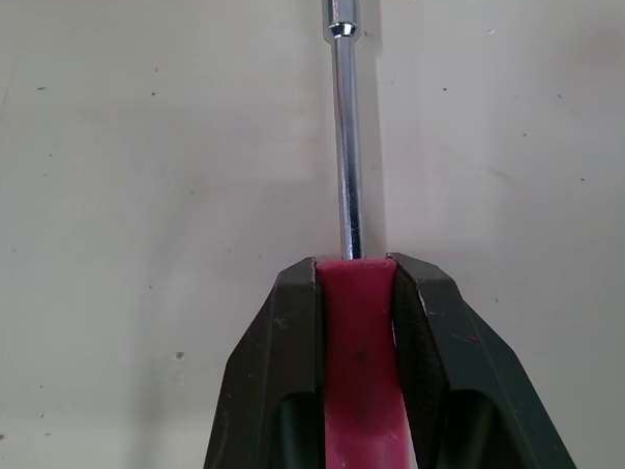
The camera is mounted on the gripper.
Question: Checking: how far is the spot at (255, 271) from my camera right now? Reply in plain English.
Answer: I'd say 102mm.

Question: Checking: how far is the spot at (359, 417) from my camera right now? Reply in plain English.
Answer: I'd say 85mm.

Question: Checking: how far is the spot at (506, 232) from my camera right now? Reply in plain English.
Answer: I'd say 106mm.

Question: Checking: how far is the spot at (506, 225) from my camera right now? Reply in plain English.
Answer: I'd say 106mm.

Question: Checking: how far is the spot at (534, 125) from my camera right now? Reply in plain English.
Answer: I'd say 109mm.

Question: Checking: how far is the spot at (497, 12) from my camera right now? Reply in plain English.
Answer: I'd say 112mm.

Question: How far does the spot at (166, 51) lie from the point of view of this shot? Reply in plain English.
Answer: Looks like 107mm.

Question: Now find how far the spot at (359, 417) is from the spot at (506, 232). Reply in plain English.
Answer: Around 60mm.

